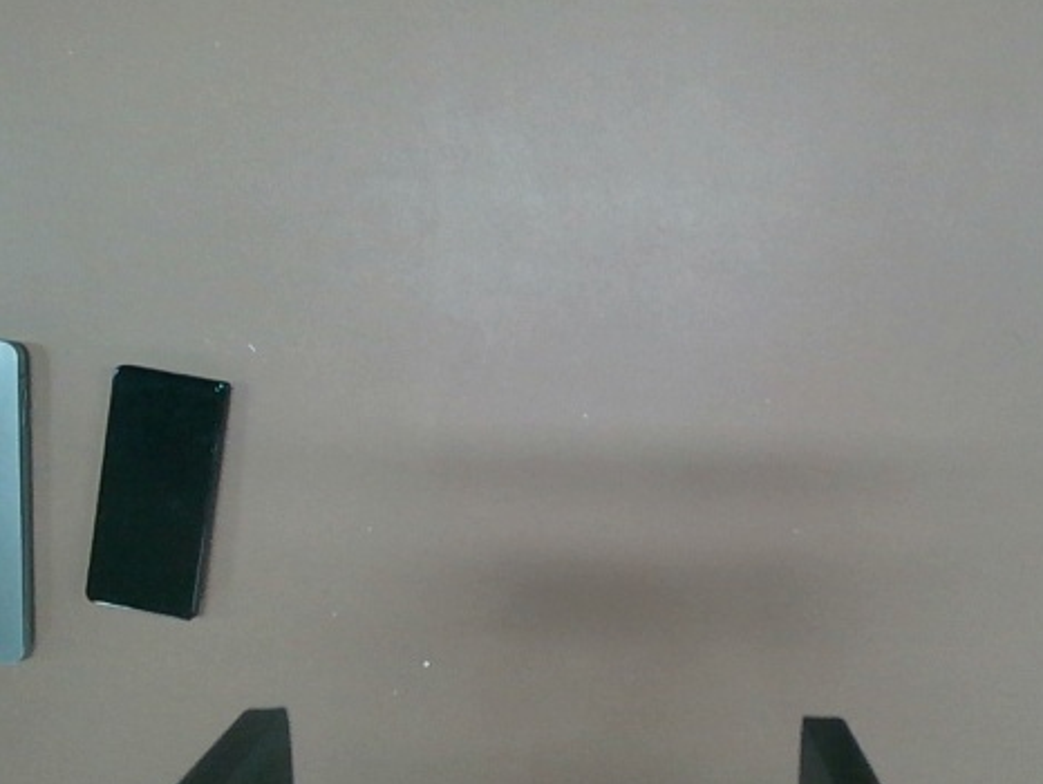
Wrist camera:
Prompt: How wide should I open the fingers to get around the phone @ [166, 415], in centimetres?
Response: I'd estimate 7.3 centimetres.

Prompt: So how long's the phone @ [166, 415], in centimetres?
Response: I'd guess 15.4 centimetres.

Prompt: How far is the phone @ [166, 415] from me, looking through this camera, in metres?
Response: I'd estimate 0.544 metres.

